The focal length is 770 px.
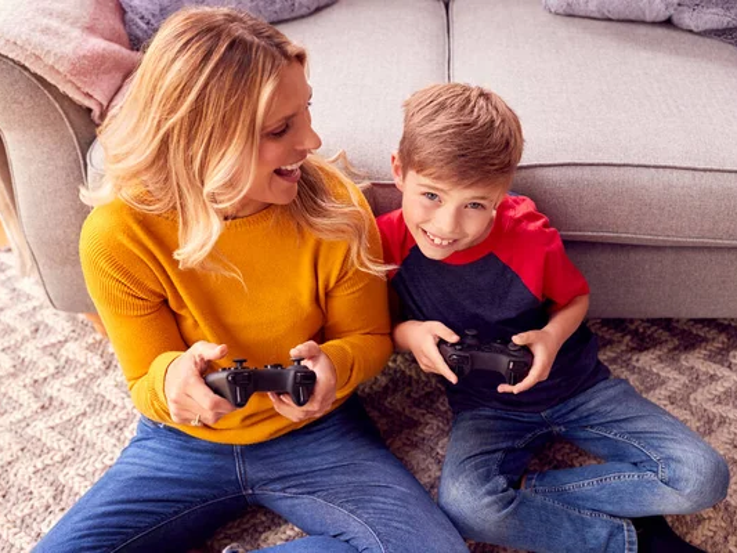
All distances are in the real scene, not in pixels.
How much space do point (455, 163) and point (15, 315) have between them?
100 centimetres

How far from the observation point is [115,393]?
134cm

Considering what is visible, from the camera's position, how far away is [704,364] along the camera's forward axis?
4.42ft

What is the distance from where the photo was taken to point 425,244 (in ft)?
3.32

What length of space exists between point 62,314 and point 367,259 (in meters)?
0.78

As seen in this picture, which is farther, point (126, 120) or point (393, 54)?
point (393, 54)

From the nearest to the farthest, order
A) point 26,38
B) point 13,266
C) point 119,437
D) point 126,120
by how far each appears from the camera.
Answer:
1. point 126,120
2. point 26,38
3. point 119,437
4. point 13,266

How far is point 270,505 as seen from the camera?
3.53 feet

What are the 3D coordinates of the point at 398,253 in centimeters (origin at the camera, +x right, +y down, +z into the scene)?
(4, -3, 109)

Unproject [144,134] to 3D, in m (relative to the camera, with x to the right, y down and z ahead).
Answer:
(-0.25, -0.16, 0.84)

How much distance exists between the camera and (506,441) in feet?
3.70

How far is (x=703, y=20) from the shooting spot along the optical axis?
137 cm

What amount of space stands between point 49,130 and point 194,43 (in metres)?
0.45

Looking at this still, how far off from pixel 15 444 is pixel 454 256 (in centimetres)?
80

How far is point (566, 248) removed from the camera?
1.24 meters

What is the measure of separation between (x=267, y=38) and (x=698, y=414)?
0.92 meters

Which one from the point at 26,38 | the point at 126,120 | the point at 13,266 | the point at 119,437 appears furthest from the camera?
the point at 13,266

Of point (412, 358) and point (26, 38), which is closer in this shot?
point (26, 38)

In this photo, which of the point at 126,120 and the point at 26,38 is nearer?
the point at 126,120

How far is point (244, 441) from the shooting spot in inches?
41.3

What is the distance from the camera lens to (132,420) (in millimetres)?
1290

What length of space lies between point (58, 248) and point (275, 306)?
0.46m

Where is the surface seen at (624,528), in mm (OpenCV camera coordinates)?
(348, 344, 1052)
